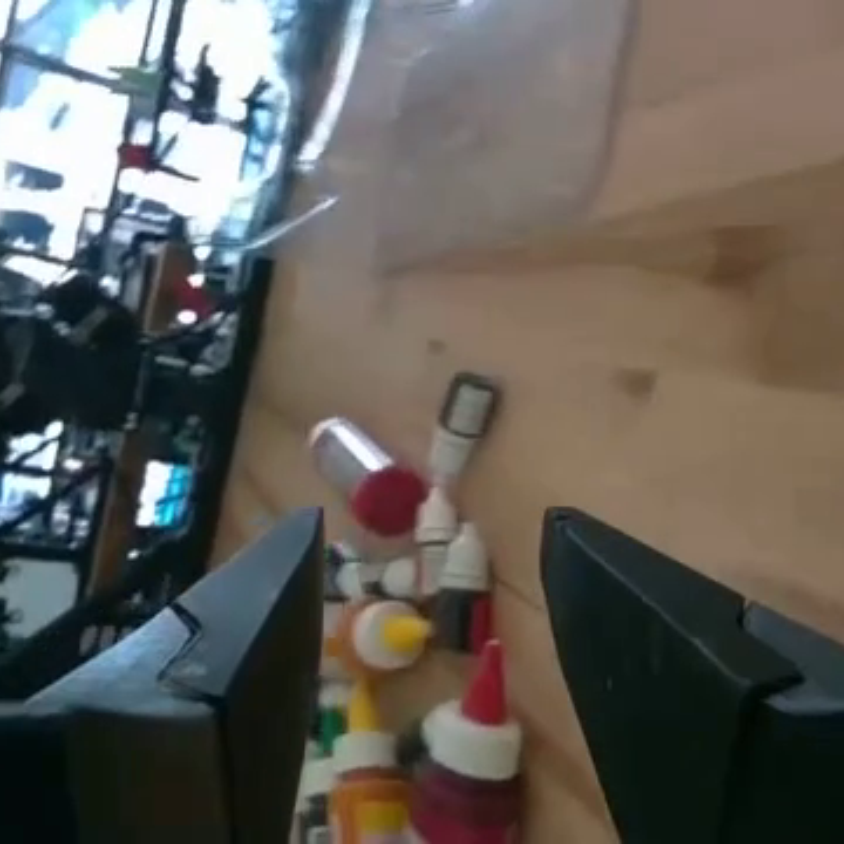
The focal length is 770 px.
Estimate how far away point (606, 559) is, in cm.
8.7
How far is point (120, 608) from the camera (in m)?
0.742
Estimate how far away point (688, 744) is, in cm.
6.9
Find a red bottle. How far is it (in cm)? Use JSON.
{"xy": [465, 784], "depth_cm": 23.8}
